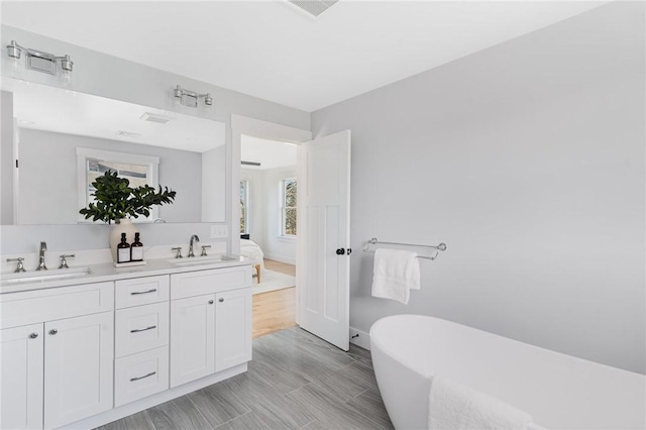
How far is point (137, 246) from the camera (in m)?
2.173
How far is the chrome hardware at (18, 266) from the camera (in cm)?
190.8
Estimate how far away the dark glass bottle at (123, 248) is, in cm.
210.9
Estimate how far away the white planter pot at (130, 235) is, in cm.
219.5
